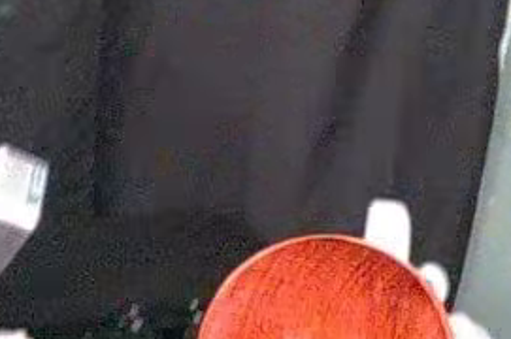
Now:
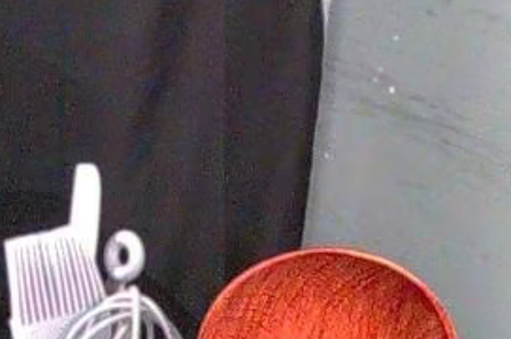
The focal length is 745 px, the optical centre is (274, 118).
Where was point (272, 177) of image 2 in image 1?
[436, 217]
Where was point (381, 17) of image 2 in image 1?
out of view
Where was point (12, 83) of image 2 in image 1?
[207, 110]
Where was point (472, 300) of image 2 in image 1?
out of view
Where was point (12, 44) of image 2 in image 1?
[211, 74]
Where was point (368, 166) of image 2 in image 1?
out of view
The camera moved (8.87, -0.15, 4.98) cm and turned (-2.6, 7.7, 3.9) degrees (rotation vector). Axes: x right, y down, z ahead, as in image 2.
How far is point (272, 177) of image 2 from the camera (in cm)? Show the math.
Match in image 1: (436, 217)
Lens distortion: small
Without the rotation = (436, 217) rotated by (2.6, -7.7, -3.9) degrees = (338, 174)
Shift in x = 338 - 272 = 66 px
Pixels from centre = 338 - 274 = 64 px
Depth = (focal length × move right - pixels from centre × move ahead) / shift = (745 × 8.87 - 64 × 4.98) / 66 = (6608.15 - 318.72) / 66 = 6289.43 / 66 = 95.3 cm
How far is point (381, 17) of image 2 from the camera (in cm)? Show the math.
Match in image 1: out of view, so can't triangulate
Estimated depth ≈ 85.9 cm
